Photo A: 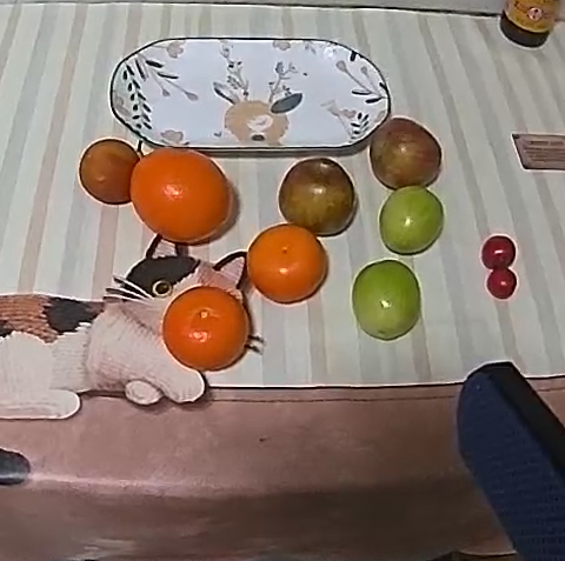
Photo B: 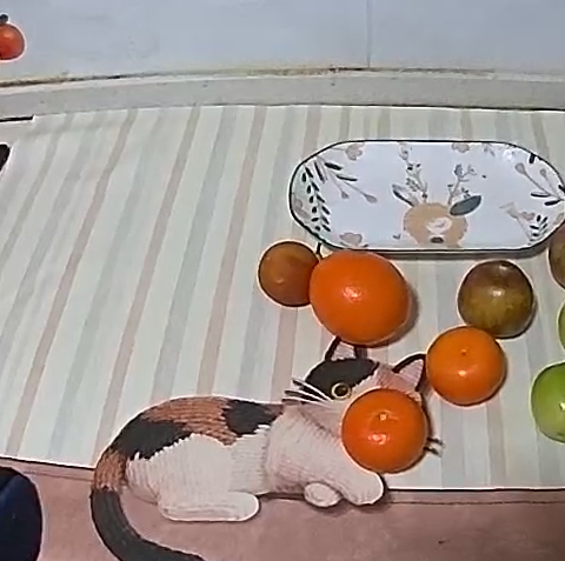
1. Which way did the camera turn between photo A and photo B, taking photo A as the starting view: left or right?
left
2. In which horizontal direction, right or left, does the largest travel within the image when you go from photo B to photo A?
left
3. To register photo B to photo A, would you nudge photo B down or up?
up
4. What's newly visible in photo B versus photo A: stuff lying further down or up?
up
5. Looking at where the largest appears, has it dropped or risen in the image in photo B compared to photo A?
dropped
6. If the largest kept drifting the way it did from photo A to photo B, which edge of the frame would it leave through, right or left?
right
